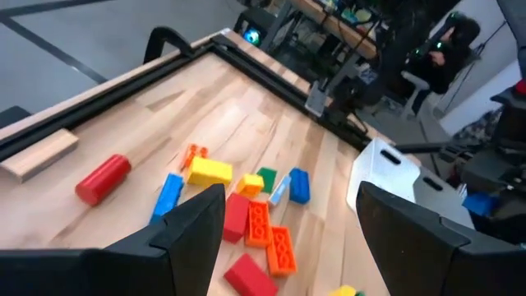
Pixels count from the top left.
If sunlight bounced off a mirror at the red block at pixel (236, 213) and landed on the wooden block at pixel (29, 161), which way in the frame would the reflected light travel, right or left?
left
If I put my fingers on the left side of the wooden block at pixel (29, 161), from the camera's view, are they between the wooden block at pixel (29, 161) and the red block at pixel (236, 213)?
no
